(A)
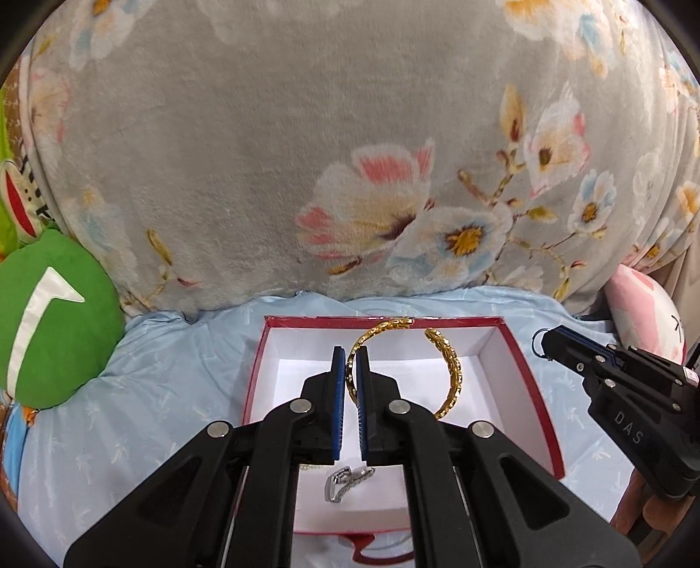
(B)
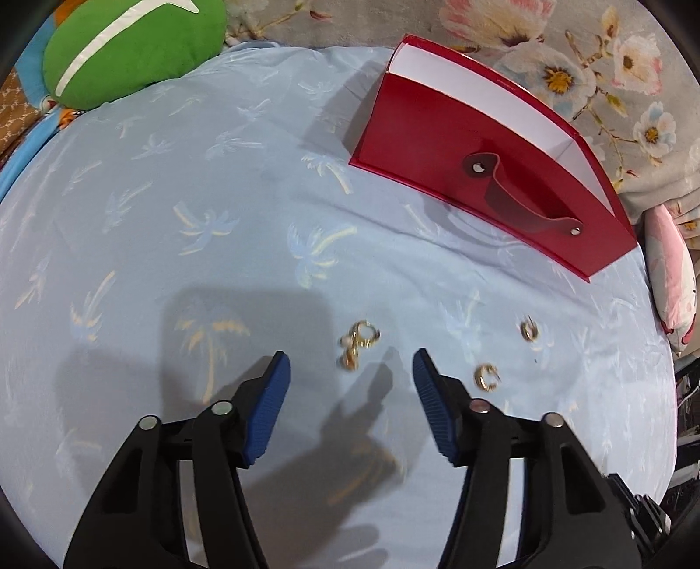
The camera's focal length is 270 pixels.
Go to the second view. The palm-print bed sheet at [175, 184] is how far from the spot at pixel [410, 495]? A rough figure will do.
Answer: Around 0.26 meters.
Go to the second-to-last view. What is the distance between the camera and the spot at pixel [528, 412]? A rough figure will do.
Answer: Around 0.25 meters.
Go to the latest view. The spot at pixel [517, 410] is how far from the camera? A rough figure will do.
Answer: Around 0.14 meters.
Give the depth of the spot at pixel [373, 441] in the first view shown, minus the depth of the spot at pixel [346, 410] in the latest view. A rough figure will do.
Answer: -0.06 meters.
